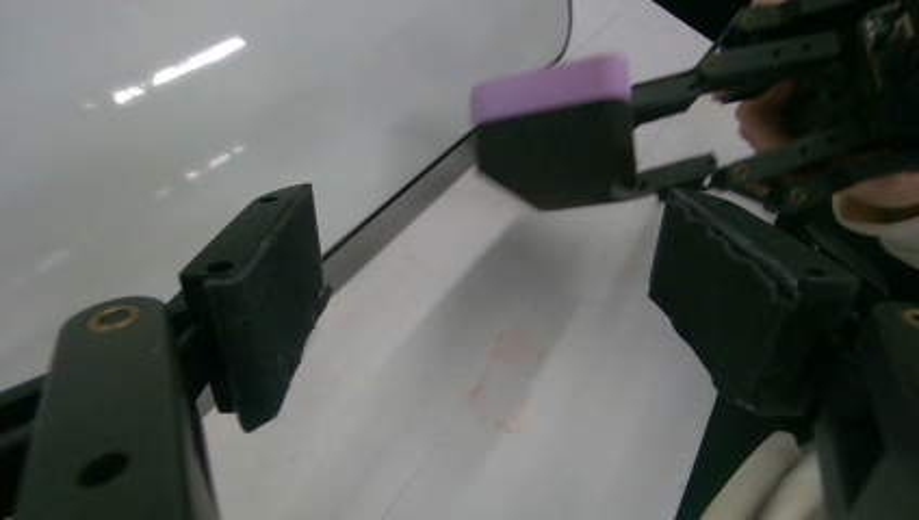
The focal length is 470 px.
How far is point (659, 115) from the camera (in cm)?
19.7
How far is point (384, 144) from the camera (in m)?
0.221
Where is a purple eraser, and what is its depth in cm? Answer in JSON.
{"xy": [581, 81], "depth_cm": 14.1}
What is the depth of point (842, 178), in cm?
18.3
